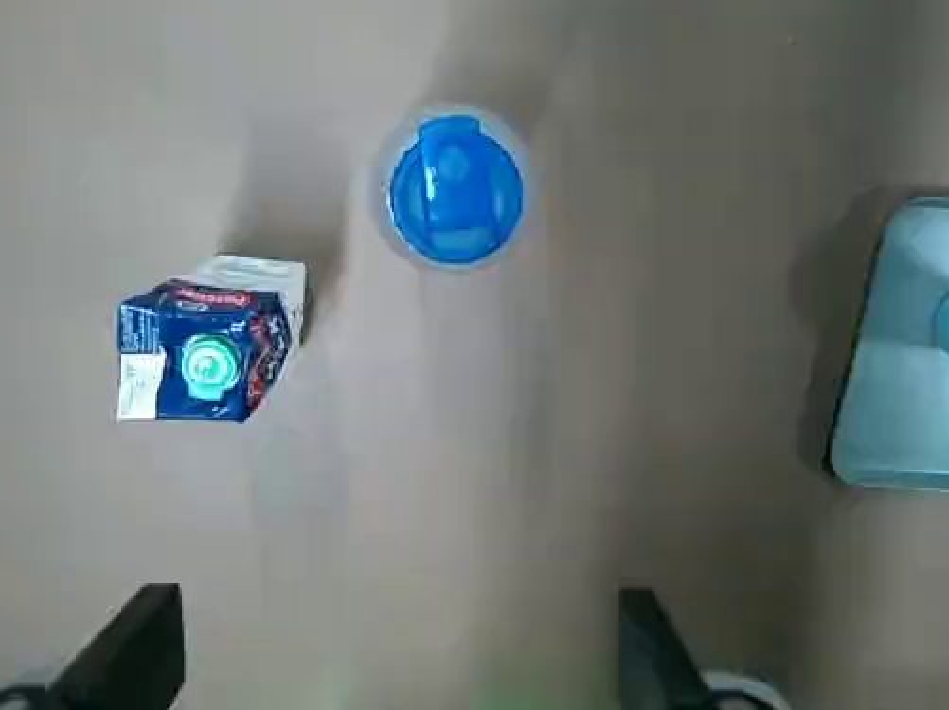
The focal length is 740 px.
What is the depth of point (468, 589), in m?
0.678
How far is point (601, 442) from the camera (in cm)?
64.1
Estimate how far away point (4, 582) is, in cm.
66.2
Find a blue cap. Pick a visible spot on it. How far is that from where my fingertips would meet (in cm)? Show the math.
Where the fingertips would meet: at (403, 597), depth ≈ 15.6 cm
Blue cap: at (459, 182), depth ≈ 33.2 cm
Ahead = object depth - fingertip depth = 33.2 - 15.6 = 17.6 cm
Right of the fingertips ≈ 1.6 cm
Down from the fingertips ≈ -13.0 cm
Straight-line distance = √(ahead² + right² + down²) = √(17.6² + 1.6² + (-13.0)²) = 21.9 cm
